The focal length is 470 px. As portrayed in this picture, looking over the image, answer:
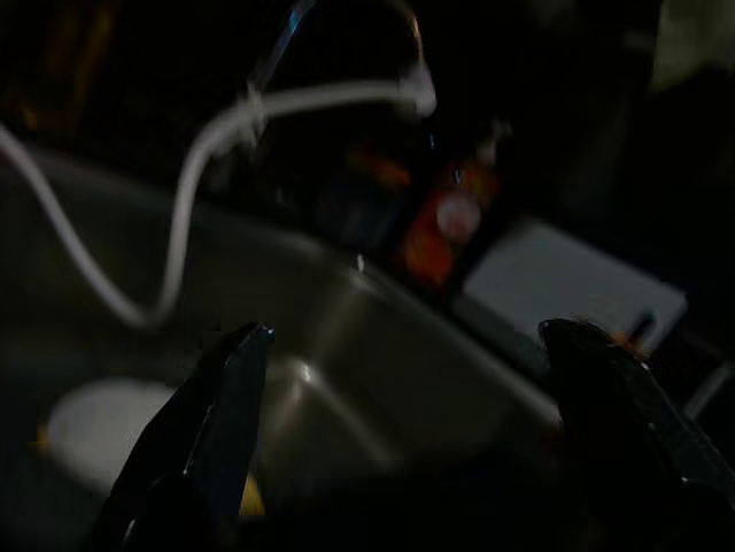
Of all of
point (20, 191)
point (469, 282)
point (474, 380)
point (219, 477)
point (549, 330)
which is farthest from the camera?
point (469, 282)

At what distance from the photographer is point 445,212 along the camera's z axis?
0.728 metres

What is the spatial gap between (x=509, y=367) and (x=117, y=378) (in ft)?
1.476

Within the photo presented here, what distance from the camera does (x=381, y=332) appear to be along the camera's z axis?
26.26 inches

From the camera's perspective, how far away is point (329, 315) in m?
0.680

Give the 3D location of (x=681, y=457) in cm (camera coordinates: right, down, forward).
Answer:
(4.4, 2.6, 6.7)

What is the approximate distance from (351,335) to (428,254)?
174 millimetres

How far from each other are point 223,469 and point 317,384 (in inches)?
24.33

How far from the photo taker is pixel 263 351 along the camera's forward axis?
110 millimetres

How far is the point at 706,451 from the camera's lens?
0.068 meters

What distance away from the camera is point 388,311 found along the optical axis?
2.202ft

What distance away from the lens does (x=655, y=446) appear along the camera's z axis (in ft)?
0.227

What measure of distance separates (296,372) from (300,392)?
3.2 cm

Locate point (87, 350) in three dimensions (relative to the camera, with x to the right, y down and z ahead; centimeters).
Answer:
(-28.8, 7.7, 47.4)

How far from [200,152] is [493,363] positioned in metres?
0.423

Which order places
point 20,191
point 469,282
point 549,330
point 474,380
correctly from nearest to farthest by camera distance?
point 549,330 < point 20,191 < point 474,380 < point 469,282

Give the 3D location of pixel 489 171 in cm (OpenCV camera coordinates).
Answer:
(18.3, -15.9, 72.6)

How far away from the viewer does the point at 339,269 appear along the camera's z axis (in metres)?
0.681

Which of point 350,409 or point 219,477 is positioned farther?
point 350,409

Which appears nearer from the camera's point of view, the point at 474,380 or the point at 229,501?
the point at 229,501

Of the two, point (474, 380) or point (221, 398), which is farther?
point (474, 380)

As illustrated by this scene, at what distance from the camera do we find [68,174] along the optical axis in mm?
408
